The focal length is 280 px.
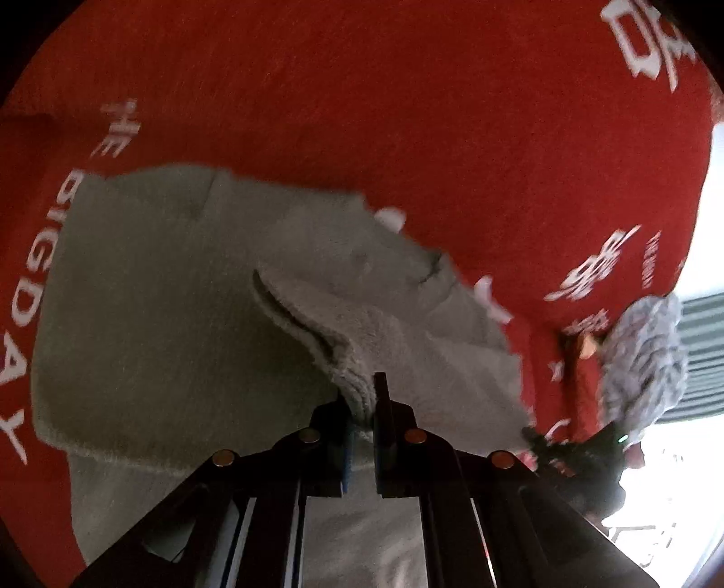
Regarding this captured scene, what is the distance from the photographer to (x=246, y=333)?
0.431 feet

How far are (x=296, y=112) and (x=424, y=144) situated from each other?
84 millimetres

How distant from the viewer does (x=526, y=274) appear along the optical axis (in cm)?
31.0

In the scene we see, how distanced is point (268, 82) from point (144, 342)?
0.148 m

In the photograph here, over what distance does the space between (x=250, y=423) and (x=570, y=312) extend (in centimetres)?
59.2

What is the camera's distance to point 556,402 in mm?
534

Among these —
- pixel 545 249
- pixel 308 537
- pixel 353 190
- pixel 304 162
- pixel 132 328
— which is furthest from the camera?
pixel 545 249

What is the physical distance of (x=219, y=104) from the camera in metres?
0.116

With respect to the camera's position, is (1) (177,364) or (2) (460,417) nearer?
(1) (177,364)

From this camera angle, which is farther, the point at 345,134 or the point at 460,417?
the point at 460,417

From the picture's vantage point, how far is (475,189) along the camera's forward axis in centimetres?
19.3

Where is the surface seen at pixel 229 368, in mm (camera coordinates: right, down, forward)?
(-65, 30, 121)

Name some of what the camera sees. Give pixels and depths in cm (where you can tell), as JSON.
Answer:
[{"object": "ribbed hem", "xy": [317, 335], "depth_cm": 12.0}, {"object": "small grey fleecy garment", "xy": [181, 281], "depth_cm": 11.6}, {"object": "patterned sleeve", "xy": [643, 358]}, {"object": "red cloth", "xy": [407, 113], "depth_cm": 13.6}]

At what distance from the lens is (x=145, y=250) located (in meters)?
0.107

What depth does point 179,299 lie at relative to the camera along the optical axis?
11.3cm

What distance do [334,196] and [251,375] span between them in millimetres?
143

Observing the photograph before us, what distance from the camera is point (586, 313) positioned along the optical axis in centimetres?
47.5

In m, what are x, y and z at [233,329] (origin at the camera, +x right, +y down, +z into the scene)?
(-0.065, 0.011, 0.127)
